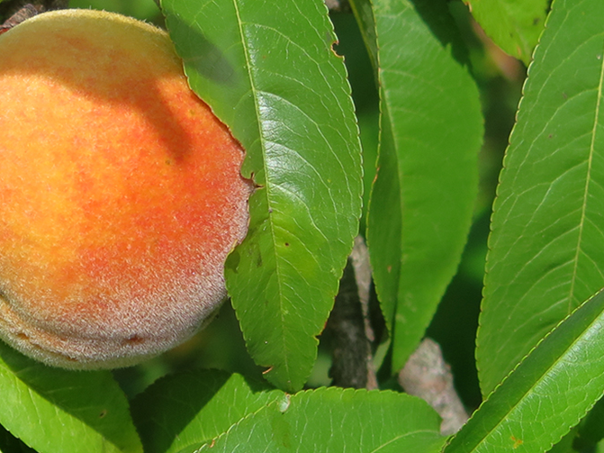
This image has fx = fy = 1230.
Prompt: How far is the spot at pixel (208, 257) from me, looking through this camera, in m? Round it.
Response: 0.22 m

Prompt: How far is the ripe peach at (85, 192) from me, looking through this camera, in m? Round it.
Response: 0.21 m

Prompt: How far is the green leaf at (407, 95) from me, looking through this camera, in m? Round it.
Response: 0.24 m

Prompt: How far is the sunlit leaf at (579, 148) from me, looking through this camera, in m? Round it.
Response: 0.23 m

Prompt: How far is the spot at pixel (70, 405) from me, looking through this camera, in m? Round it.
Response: 0.23 m

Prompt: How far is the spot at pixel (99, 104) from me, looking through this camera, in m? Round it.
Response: 0.21 m

